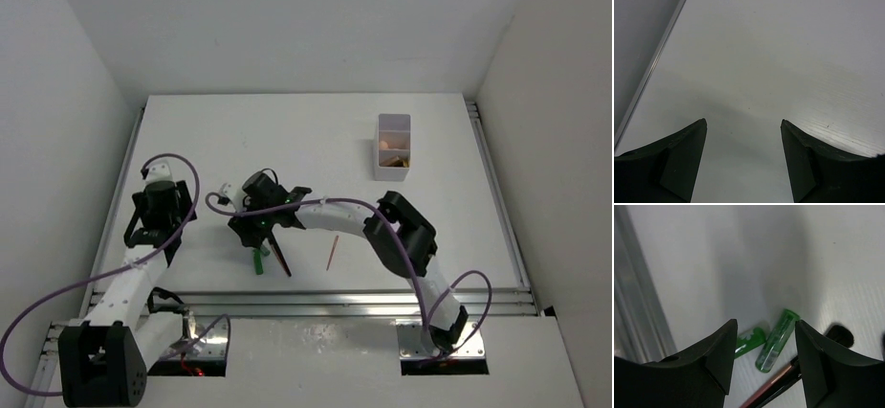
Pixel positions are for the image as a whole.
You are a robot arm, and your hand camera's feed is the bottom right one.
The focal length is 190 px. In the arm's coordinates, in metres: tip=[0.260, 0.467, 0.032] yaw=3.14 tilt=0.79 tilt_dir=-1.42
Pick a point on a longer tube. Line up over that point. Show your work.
Longer tube: pixel (777, 340)
Spot straight below the gripper: (773, 313)
Gap right in the picture: about 0.005 m
Gap up in the picture: about -0.024 m
Picture right, in the arm's axes = (cos(yaw), sin(yaw)) = (cos(3.14), sin(3.14)) = (-1.000, 0.002)
Picture up, in the arm's axes = (-sin(yaw), cos(yaw)) = (-0.002, -1.000)
Move = gap right * picture right + gap up * picture up = 0.005 * (-1.000, 0.002) + (-0.024) * (-0.002, -1.000) = (-0.005, 0.024) m
Target = tip + move = (0.260, 0.467) + (-0.005, 0.024) = (0.255, 0.491) m
Distance to move = sqrt((-0.005)^2 + 0.024^2) = 0.025 m
Lined up to begin with (within 0.02 m)? 0.025 >= 0.02, so no
